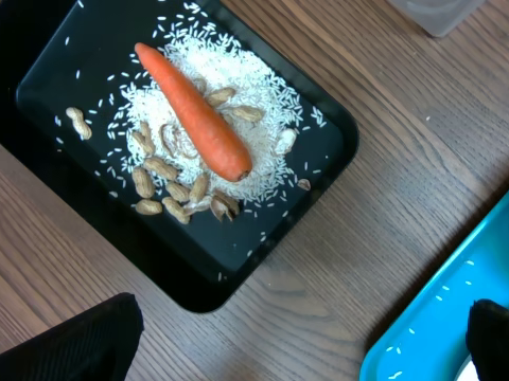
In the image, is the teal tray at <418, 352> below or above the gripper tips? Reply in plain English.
The teal tray at <418, 352> appears below the gripper tips in the image.
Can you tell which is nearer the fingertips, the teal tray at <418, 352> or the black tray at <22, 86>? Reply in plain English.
It's the teal tray that's closer.
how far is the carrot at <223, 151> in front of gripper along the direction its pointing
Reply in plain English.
It's 15.8 cm.
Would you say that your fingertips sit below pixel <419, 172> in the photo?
Yes.
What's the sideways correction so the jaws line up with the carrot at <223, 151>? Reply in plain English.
Looks like 5.7 cm to the left.
